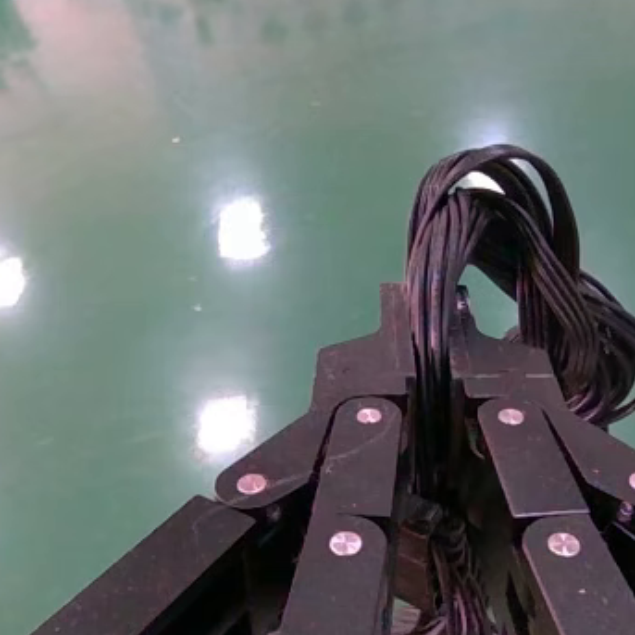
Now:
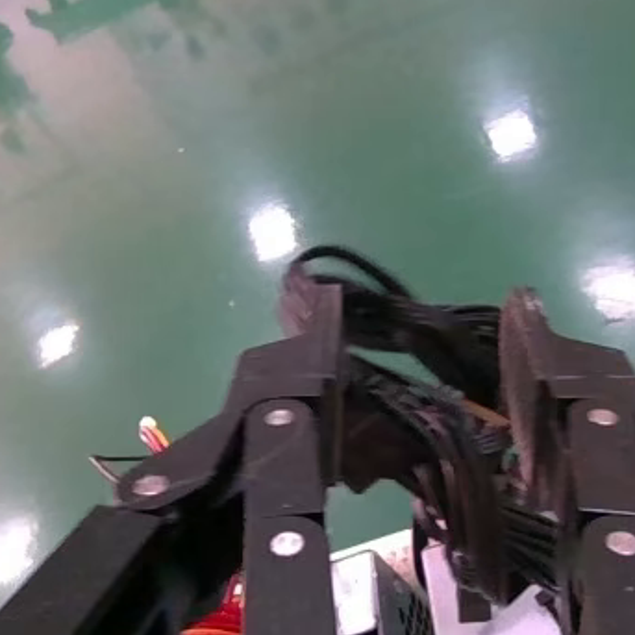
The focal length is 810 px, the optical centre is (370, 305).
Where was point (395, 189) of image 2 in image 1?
[377, 222]
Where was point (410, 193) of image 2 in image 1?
[390, 229]
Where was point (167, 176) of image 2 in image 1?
[153, 158]
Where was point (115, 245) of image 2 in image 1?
[88, 216]
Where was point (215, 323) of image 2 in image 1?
[174, 318]
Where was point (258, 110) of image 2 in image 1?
[256, 111]
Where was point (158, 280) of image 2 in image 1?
[124, 262]
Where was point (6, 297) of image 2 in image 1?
out of view
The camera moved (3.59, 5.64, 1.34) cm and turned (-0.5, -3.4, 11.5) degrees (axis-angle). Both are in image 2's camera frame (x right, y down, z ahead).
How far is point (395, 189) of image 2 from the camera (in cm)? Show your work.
Same point in image 1: (377, 222)
Lens distortion: small
Without the rotation = (377, 222) rotated by (0.5, 3.4, -11.5) degrees = (407, 210)
Disparity in y = 210 - 189 = 21 px
Pixels from centre = 210 - 305 = -95 px
Depth = (focal length * move down - pixels from centre * move ahead) / disparity = (810 * 5.64 - (-95) * 1.34) / 21 = (4568.4 - (-127.3)) / 21 = 4695.7 / 21 = 223.6 cm
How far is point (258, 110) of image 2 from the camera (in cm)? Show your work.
Same point in image 1: (256, 111)
Lens distortion: small
Without the rotation = (256, 111) rotated by (0.5, 3.4, -11.5) degrees = (267, 127)
Disparity in y = 127 - 110 = 17 px
Pixels from centre = 127 - 305 = -178 px
Depth = (focal length * move down - pixels from centre * move ahead) / disparity = (810 * 5.64 - (-178) * 1.34) / 17 = (4568.4 - (-238.52)) / 17 = 4806.92 / 17 = 282.8 cm
